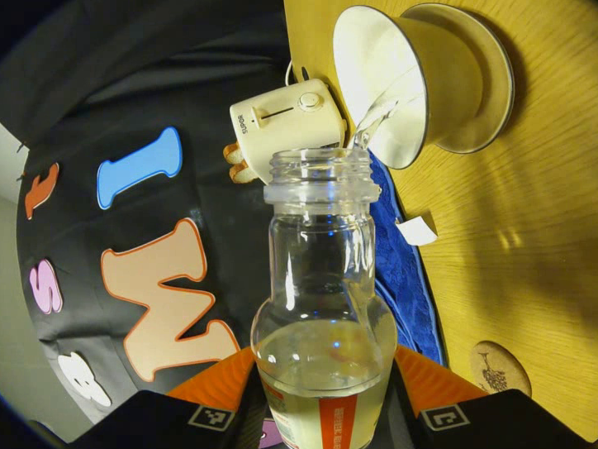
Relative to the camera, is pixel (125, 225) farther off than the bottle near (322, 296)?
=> yes
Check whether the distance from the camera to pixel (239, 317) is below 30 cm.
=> no
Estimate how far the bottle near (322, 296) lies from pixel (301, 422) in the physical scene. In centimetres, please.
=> approx. 7.0 cm
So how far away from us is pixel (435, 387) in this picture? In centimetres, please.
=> approx. 7.8 cm
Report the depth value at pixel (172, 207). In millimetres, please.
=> approx. 542 mm
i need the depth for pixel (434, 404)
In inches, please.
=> approx. 2.6 in
